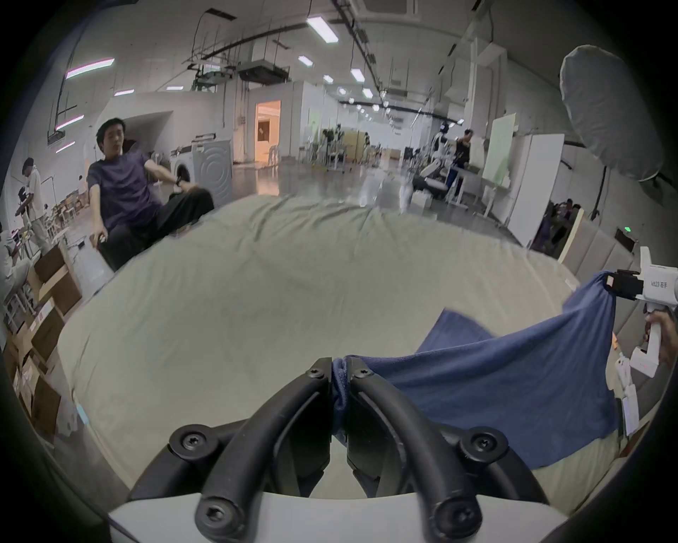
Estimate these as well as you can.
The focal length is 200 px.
**Question:** What depth would a depth sensor at the camera report for the spot at column 388, row 411? Reply in plain English.
**Answer:** 2.4 inches, roughly.

**Question:** Which lies at a shorter distance from the camera: the spot at column 388, row 275 or the spot at column 355, row 225? Reply in plain English.
**Answer:** The spot at column 388, row 275 is closer.

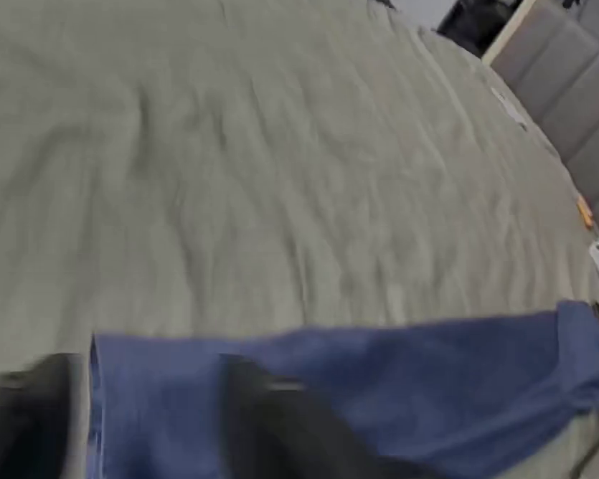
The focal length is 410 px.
**Question:** What depth would a depth sensor at the camera report for the spot at column 406, row 24? Reply in plain English.
**Answer:** 40.5 inches, roughly.

**Question:** Which lies at a shorter distance from the camera: the spot at column 329, row 43 or the spot at column 185, row 196? Reply in plain English.
**Answer:** The spot at column 185, row 196 is closer.

